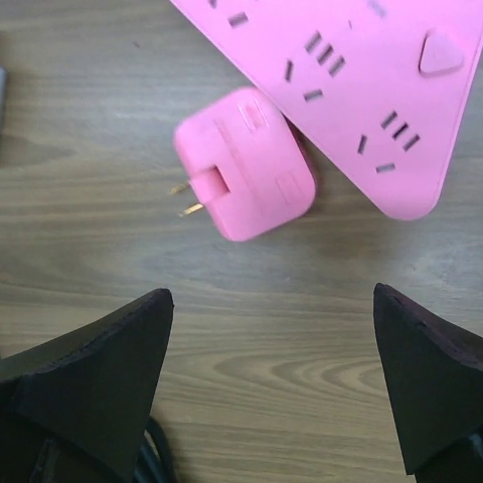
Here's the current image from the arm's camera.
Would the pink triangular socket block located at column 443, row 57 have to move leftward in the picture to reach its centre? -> yes
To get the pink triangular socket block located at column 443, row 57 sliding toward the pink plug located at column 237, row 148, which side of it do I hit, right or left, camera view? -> right
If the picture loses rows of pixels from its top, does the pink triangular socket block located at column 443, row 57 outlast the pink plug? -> no
